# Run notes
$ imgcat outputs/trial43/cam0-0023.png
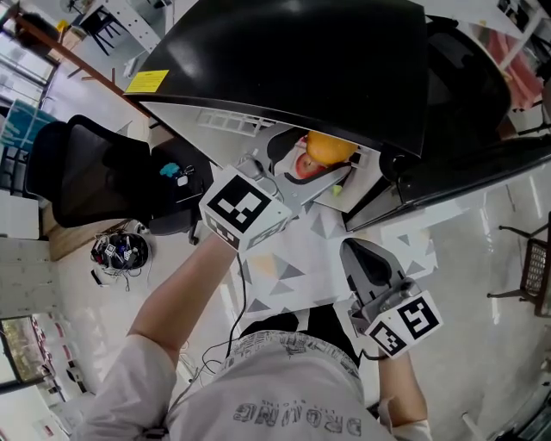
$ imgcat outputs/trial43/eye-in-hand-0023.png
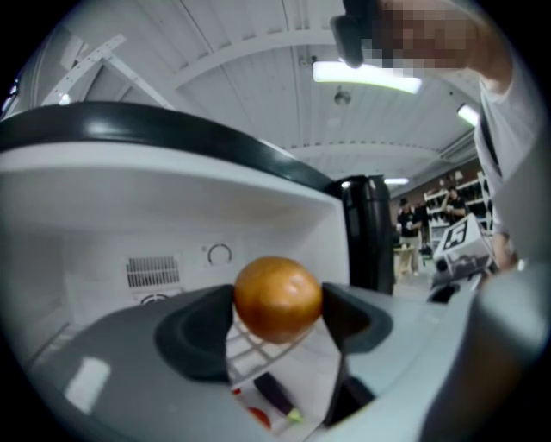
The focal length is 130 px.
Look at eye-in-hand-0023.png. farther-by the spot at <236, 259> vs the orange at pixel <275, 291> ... 7.1 in
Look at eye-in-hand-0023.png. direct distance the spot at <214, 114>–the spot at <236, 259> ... 82.0 in
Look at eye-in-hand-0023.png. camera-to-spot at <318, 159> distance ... 109.7 in
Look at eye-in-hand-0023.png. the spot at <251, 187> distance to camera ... 2.5 in
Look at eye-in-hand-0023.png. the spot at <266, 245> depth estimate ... 8.0 in
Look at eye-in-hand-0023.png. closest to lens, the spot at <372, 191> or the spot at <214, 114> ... the spot at <372, 191>
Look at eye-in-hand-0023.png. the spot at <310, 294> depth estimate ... 2.9 in
